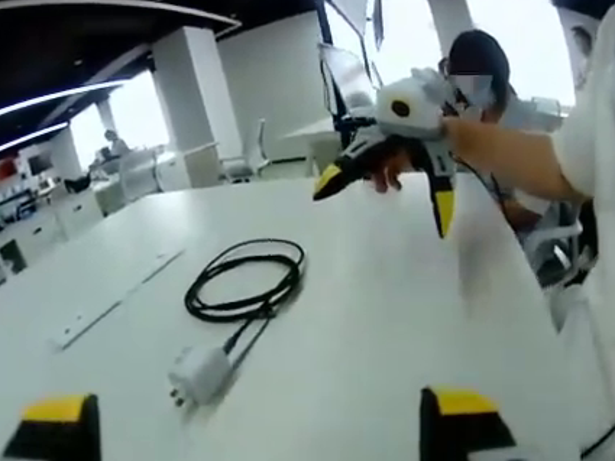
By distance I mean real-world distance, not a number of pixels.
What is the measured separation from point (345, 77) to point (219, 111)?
12.222ft

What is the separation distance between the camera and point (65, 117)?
15.613ft

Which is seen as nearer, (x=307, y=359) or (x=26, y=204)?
(x=307, y=359)

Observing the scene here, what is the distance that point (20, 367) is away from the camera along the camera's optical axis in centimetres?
25.0

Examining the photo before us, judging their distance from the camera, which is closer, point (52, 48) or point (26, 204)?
point (52, 48)

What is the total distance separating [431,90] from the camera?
29.9 cm

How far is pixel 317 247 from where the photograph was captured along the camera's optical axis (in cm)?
46.6

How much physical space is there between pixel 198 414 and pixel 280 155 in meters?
4.62

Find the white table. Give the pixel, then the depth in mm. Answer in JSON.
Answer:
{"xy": [392, 343], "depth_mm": 266}

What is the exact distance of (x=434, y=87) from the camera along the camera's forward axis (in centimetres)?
29.7

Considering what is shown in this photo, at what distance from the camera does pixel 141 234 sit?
675 mm

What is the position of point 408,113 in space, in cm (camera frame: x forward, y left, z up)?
(31.2, -11.7, 13.1)

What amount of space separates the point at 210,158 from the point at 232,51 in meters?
2.24

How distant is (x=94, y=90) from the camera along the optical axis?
4.44m

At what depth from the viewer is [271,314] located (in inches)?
12.92

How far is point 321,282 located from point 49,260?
0.80 meters

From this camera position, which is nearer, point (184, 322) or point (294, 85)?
point (184, 322)

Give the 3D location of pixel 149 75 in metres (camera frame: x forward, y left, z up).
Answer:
(4.340, 2.618, 2.817)
